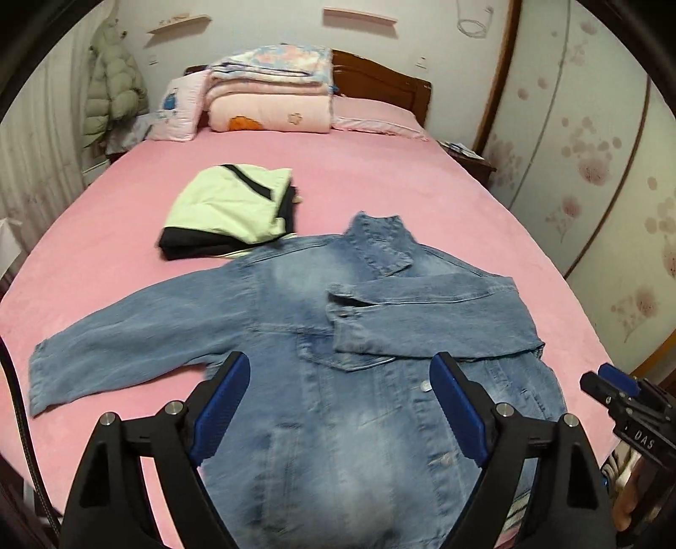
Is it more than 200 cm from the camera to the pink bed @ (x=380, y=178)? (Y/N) N
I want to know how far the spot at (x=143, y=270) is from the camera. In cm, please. 40.1 cm
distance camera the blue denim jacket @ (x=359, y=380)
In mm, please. 322 mm
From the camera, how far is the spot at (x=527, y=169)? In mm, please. 1288 mm
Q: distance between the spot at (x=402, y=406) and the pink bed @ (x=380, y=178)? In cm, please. 73.8 cm
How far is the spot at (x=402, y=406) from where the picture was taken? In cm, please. 30.2 cm
